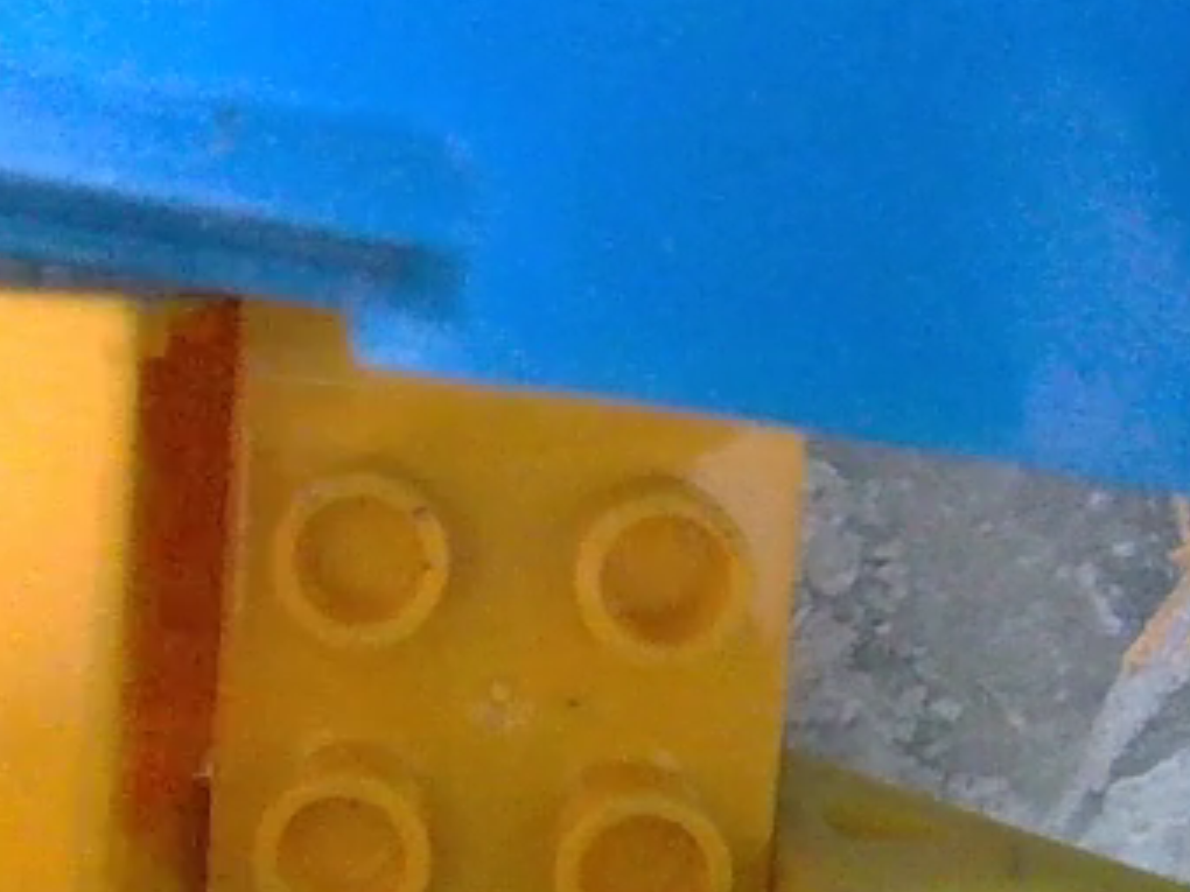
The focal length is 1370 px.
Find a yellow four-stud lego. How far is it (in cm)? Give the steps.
Position in the image: (495, 701)
Endpoints: (221, 699), (782, 741)
Size in the image = √((782 - 221)² + (741 - 699)²) = 563 px
True size ≈ 3.1 cm
Distance = focal length × true size / size in the image = 1370 × 3.1 / 563 = 7.5 cm
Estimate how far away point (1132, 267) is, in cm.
3.9
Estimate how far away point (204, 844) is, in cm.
8.1
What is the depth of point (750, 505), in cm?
7.5
